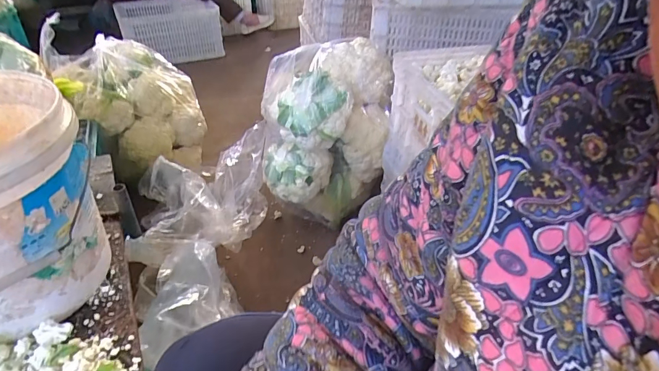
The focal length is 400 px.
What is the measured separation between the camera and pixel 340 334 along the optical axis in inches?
11.94

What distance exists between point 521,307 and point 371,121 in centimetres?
88.1

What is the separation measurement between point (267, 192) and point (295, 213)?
4.54 inches

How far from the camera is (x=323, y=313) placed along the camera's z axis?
315mm

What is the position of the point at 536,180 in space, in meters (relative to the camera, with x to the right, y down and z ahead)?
(0.088, -0.002, 0.169)

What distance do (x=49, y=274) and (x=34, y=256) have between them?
4.0cm

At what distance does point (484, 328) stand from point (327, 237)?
965mm

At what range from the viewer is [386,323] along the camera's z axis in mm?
316

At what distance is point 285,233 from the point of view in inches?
46.41

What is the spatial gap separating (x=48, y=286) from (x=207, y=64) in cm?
193.6

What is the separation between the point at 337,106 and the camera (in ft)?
3.21

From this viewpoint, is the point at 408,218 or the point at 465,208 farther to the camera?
the point at 408,218

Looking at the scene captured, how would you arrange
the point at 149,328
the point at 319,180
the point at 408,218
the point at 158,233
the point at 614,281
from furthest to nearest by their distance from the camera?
the point at 319,180
the point at 158,233
the point at 149,328
the point at 408,218
the point at 614,281

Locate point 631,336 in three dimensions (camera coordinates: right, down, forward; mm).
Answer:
(120, 60, 159)

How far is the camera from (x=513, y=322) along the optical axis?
0.586ft

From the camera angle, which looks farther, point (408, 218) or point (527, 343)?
point (408, 218)

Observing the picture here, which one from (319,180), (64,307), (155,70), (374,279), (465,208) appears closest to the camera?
(465,208)

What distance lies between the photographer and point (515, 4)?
1.23 metres

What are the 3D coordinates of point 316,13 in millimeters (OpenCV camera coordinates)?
(-61, -827, 1931)

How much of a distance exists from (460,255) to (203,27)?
86.99 inches

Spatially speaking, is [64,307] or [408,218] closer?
[408,218]

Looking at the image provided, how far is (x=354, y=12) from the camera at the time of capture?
1.70 metres

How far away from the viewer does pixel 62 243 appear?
48.1 cm
